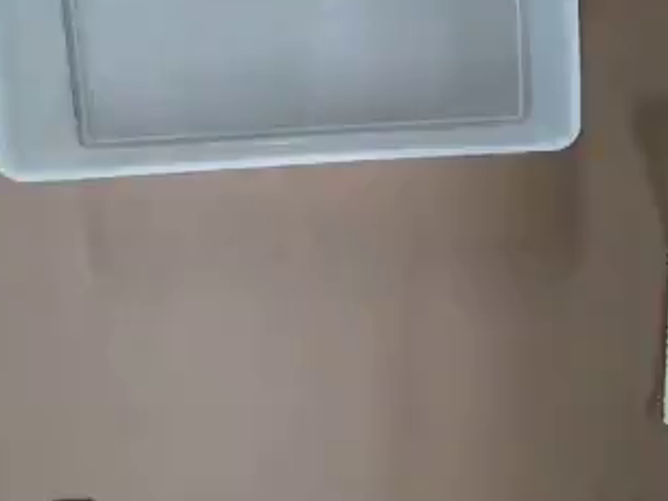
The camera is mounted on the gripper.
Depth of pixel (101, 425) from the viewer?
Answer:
60.2 centimetres
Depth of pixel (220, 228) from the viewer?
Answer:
57.7 centimetres
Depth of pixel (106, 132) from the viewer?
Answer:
57.6 centimetres
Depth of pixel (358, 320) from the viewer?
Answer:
58.1 centimetres
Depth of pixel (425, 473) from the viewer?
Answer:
59.4 centimetres
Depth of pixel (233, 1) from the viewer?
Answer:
55.7 centimetres
